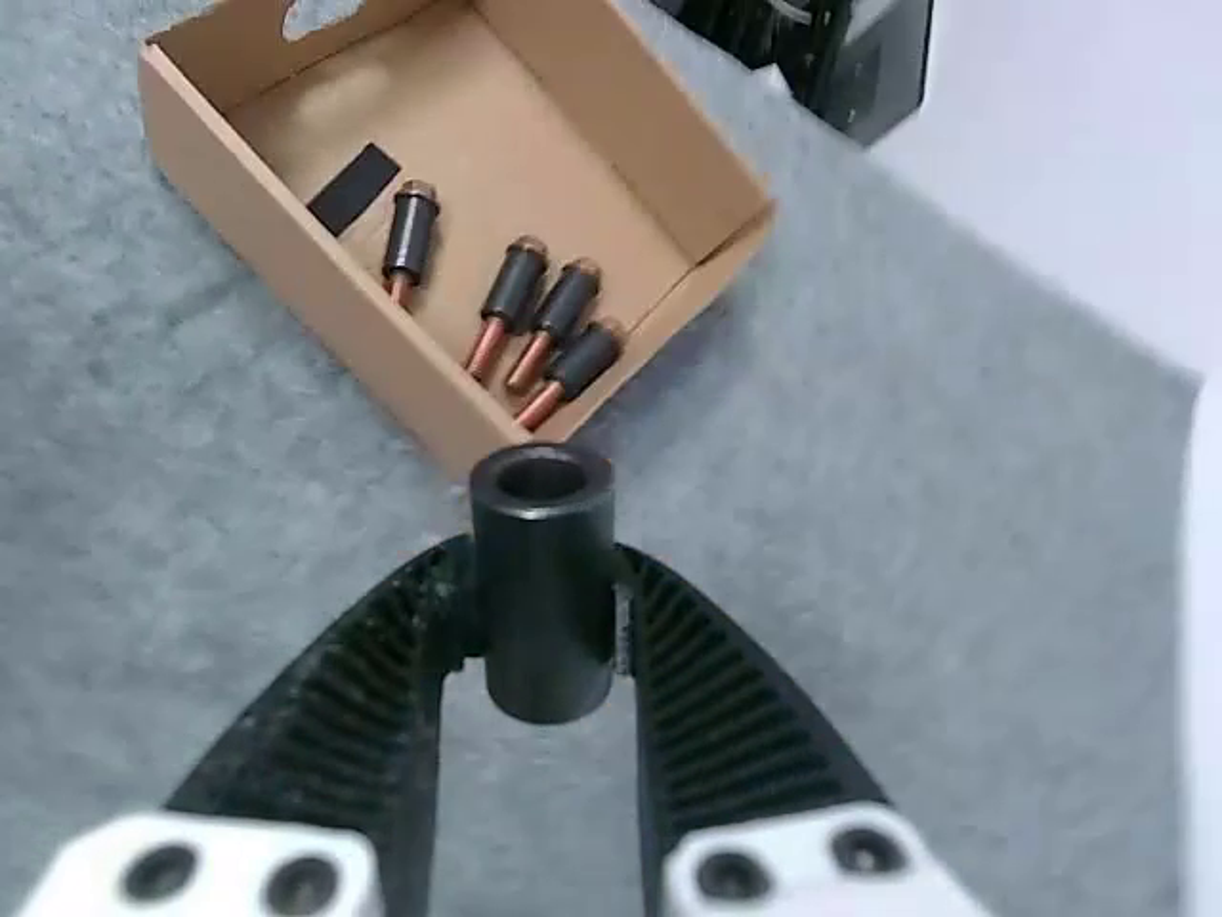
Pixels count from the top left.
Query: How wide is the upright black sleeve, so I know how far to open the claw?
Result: The upright black sleeve: about 0.022 m.
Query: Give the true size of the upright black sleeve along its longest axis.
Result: 0.043 m or so.
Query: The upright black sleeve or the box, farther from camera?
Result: The box, I'd say.
